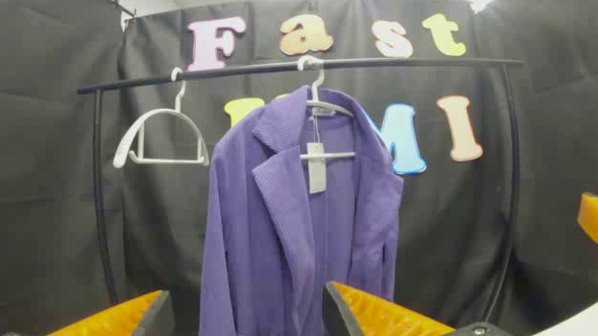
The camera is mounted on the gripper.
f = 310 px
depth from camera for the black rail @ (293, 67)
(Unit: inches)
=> 21.3 in from the camera.
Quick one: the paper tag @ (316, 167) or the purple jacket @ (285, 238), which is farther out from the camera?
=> My answer is the paper tag.
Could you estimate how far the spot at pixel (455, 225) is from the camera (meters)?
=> About 1.073 m from the camera.
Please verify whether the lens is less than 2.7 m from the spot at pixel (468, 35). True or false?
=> True
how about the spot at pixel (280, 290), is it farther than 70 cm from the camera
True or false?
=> False
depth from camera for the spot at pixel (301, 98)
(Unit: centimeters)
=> Approximately 48.3 cm.
